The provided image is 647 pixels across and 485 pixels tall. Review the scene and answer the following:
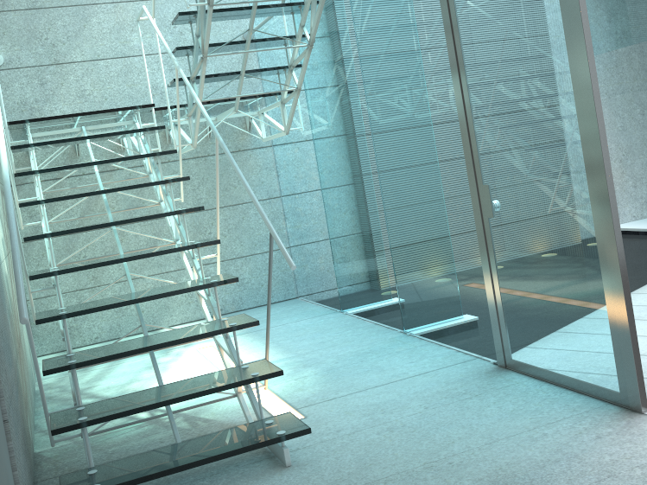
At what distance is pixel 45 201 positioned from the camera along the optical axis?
3690 mm

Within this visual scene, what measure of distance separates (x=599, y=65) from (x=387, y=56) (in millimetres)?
3976

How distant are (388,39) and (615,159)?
4.13 meters

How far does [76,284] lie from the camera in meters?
5.49

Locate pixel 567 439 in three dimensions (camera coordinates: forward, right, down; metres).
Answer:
(2.52, 0.78, 0.63)

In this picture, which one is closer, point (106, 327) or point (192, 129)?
point (192, 129)

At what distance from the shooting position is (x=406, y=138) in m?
3.83

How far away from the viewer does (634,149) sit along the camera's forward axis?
7221mm

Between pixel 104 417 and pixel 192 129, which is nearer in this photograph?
pixel 104 417

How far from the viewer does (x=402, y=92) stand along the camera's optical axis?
12.4 ft

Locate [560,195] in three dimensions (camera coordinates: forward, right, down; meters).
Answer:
(2.79, 0.86, -0.17)

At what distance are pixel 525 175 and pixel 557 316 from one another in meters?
0.56

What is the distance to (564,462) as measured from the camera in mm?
2352

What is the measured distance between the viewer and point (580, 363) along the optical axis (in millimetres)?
2891

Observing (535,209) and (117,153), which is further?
(117,153)

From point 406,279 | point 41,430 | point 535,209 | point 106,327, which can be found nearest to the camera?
point 535,209

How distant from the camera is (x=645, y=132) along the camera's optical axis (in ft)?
23.8

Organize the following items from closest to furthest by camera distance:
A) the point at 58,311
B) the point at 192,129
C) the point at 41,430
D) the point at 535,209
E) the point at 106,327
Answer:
the point at 535,209 → the point at 58,311 → the point at 41,430 → the point at 192,129 → the point at 106,327

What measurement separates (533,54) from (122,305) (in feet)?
6.20

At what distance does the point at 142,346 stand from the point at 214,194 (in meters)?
2.94

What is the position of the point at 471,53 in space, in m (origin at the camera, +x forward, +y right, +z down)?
(3.14, 0.61, -0.79)

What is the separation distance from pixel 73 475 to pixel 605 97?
603cm

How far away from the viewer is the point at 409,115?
12.3 feet
